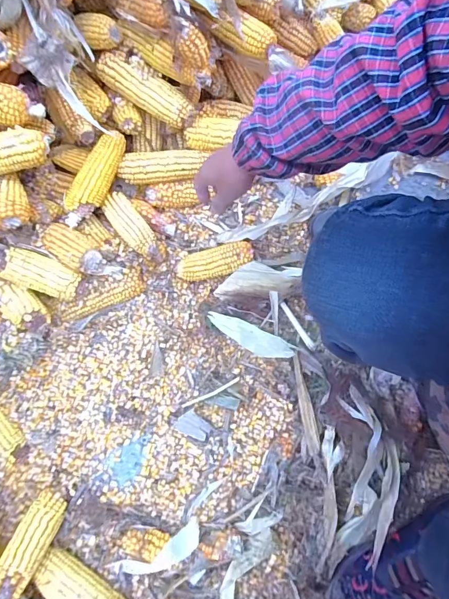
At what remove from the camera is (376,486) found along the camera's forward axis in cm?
57.4

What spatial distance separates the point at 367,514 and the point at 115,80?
70.9 cm

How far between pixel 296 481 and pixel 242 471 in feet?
0.276

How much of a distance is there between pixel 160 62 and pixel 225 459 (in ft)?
1.943

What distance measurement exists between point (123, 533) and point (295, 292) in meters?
0.428

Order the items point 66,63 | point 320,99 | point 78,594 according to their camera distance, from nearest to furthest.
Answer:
1. point 320,99
2. point 66,63
3. point 78,594

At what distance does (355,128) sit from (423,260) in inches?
5.20

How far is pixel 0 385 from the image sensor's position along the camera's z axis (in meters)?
0.634

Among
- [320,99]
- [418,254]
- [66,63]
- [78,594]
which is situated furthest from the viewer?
[78,594]

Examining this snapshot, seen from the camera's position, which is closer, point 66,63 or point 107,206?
point 66,63

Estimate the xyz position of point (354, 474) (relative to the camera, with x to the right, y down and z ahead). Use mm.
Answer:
(185, 242, 578)

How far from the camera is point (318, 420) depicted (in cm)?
60.4

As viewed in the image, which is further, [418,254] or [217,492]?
[217,492]

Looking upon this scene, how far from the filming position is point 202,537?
594 mm

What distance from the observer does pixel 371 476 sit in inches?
22.48

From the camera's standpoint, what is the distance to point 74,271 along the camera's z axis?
0.599 meters

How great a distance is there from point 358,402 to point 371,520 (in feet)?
0.497

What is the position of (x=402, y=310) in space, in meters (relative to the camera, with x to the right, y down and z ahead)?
(0.121, 0.006, 0.264)

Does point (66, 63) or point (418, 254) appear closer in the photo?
point (418, 254)

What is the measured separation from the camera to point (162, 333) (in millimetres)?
651

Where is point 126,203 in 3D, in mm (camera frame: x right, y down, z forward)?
(-154, -157, 624)

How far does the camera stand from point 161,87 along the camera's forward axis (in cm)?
56.6

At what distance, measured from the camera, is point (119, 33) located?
0.530 meters
